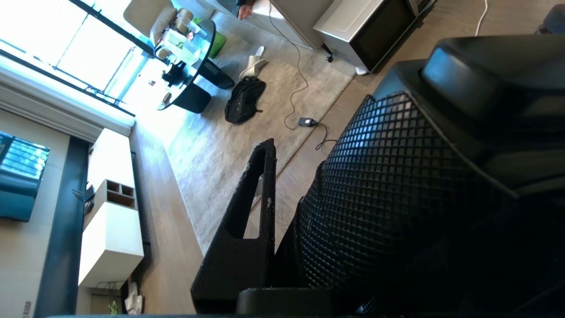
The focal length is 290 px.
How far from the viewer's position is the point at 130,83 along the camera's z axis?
485.0 centimetres

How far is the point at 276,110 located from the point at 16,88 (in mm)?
3628

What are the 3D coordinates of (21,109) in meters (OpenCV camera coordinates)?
(-3.307, -0.654, 3.538)

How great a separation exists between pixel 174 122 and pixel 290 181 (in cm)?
212.9

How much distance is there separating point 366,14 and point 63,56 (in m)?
4.63

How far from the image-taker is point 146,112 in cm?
410.1

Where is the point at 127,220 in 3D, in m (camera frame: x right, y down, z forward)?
(-1.424, 0.538, 2.569)

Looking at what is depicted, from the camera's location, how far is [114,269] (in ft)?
7.48

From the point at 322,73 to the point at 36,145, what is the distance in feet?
10.97

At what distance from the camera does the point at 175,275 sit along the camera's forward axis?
2152mm

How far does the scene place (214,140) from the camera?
255.9 centimetres

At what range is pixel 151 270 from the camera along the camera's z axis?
2.42 m

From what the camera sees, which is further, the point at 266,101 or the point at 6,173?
the point at 6,173

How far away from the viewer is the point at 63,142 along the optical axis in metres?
3.63

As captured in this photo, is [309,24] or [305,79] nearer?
[309,24]

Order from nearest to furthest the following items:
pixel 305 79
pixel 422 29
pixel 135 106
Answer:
pixel 422 29, pixel 305 79, pixel 135 106

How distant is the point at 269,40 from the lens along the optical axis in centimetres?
261.2

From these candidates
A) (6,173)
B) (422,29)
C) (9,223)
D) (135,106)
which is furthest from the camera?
(135,106)

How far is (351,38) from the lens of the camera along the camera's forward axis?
145.0cm

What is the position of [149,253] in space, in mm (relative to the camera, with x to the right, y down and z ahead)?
(-1216, 830, 2549)

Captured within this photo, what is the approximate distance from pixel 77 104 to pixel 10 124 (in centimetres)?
78.9

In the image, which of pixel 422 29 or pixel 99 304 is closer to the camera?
pixel 422 29

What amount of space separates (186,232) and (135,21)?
287.3 cm
